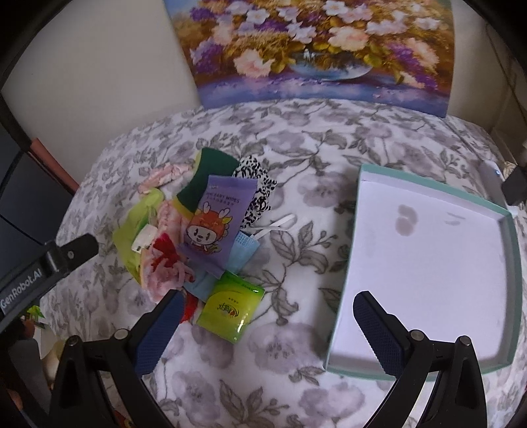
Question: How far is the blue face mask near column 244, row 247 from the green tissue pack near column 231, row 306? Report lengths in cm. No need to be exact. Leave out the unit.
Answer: 6

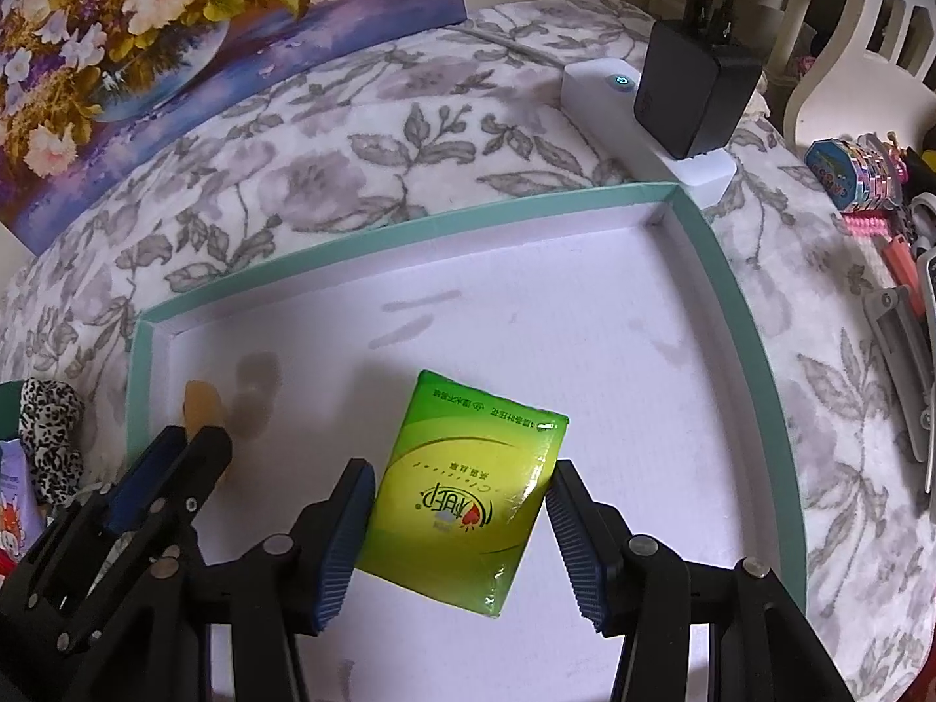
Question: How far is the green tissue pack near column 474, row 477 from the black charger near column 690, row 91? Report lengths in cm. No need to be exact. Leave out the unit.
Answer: 18

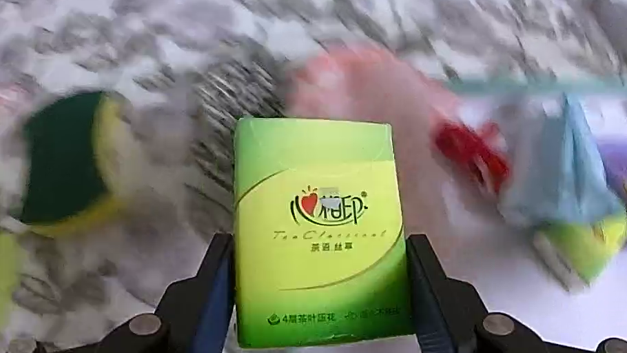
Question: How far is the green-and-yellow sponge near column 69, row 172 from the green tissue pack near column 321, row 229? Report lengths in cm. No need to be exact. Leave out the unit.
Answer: 20

